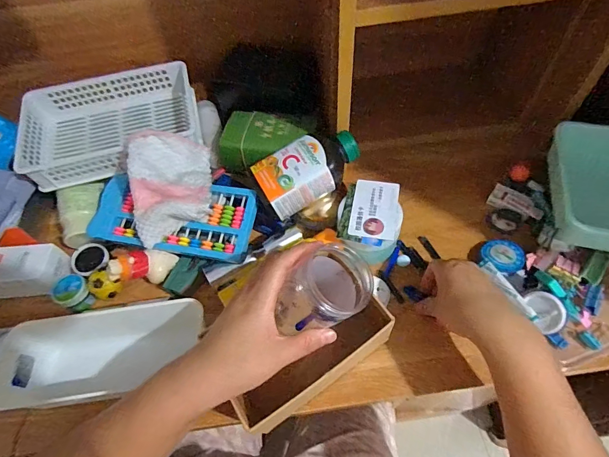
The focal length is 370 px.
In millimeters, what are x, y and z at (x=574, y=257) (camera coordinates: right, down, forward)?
(324, 35, 438)

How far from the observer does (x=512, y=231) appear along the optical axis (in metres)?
0.486

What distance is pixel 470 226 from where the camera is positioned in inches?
19.63

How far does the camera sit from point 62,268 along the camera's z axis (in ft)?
1.589

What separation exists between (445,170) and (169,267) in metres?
0.421

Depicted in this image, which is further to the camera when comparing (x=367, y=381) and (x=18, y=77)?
(x=18, y=77)

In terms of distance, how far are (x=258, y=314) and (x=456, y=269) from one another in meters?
0.206

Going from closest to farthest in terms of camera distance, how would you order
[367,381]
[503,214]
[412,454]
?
[367,381] → [503,214] → [412,454]

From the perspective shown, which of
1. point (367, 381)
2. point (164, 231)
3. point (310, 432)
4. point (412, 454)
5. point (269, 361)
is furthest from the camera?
point (412, 454)

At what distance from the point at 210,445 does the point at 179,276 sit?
27.6 cm

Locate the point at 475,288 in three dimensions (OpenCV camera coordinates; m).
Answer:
(0.162, 0.057, 0.347)

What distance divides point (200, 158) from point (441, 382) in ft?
1.318

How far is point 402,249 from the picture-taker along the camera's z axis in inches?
19.05

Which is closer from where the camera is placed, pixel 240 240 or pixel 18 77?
pixel 240 240

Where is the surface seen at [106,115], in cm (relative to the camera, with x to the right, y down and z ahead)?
(-30.2, -17.2, 55.7)

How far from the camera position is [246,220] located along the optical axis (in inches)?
17.51

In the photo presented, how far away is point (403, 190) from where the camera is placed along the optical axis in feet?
1.755

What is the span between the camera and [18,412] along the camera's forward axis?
400mm

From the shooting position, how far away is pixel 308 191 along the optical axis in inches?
17.26

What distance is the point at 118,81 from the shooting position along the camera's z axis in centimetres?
53.1

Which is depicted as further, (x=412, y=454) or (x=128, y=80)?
(x=412, y=454)

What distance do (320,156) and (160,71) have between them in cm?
29.5

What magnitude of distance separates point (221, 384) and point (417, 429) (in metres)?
0.898
